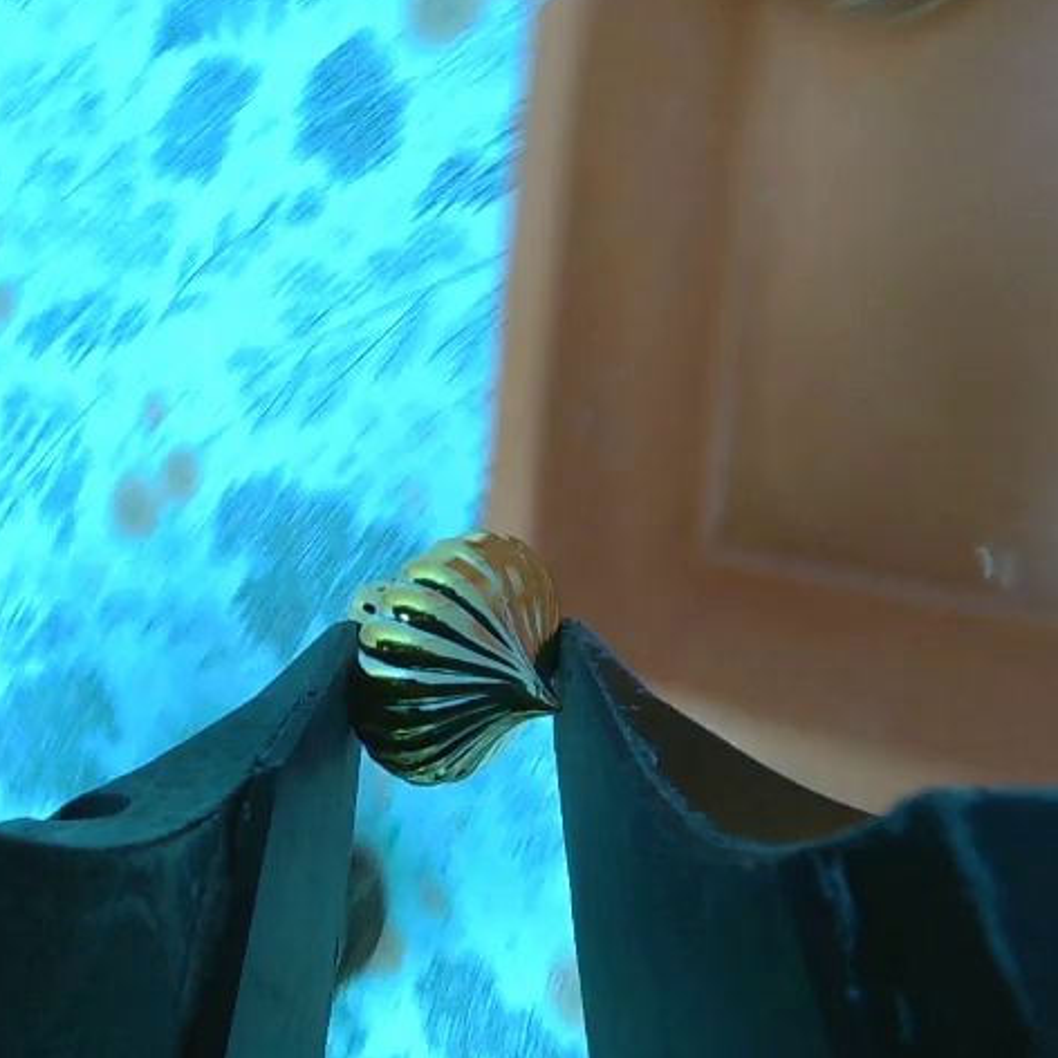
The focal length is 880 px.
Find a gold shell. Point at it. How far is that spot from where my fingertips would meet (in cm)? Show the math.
Where the fingertips would meet: pixel (453, 648), depth ~ 14.9 cm
Gold shell: pixel (458, 630), depth ~ 13.4 cm
Forward = object depth - fingertip depth = 13.4 - 14.9 = -1.5 cm
Right of the fingertips ~ 0.1 cm
Down from the fingertips ~ -0.5 cm
Total distance = sqrt(forward**2 + right**2 + down**2) = sqrt((-1.5)**2 + 0.1**2 + (-0.5)**2) = 1.6 cm
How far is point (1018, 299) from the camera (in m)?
0.26
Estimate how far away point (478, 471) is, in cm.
36.6
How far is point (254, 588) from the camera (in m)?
0.43
